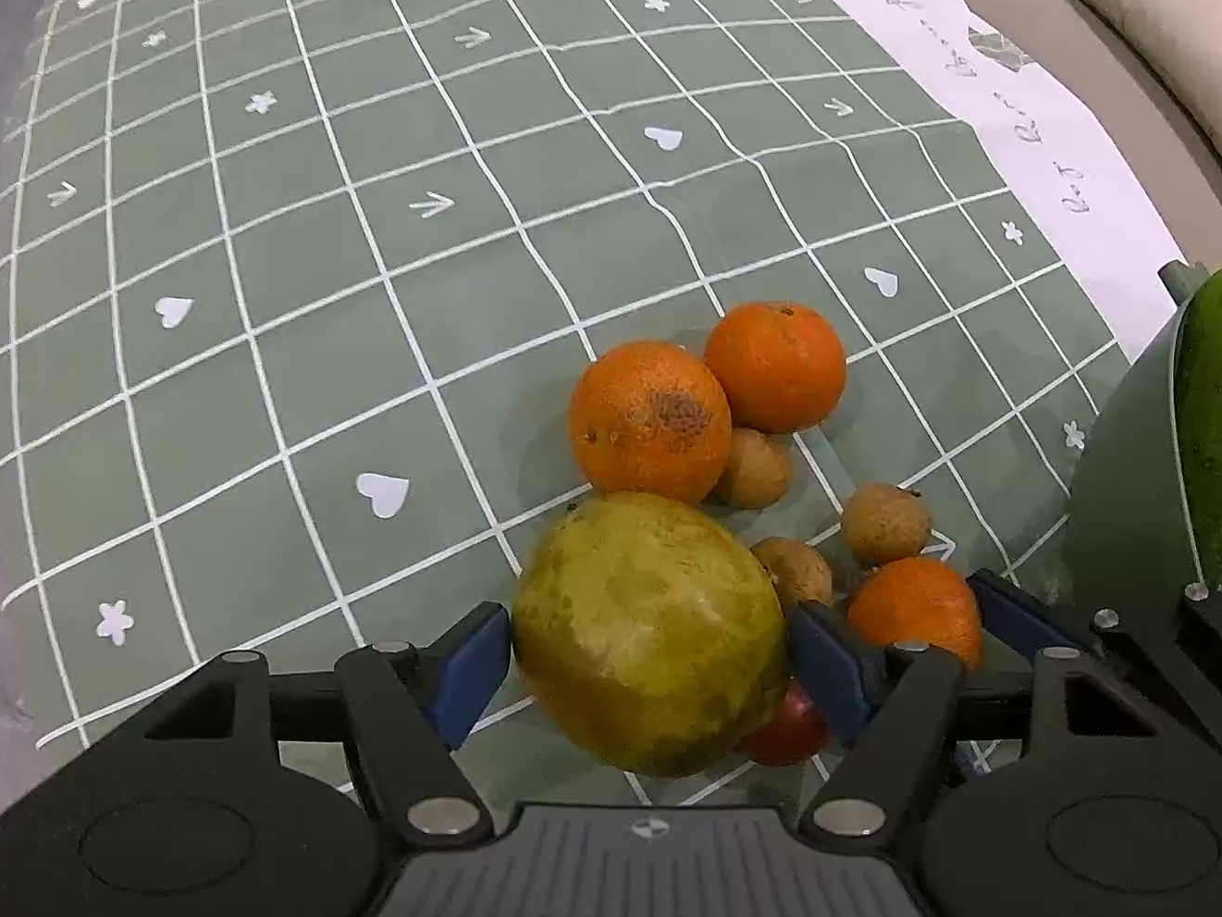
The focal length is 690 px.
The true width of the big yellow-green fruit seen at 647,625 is 0.055 meters.
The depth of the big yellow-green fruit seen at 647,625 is 0.129 meters.
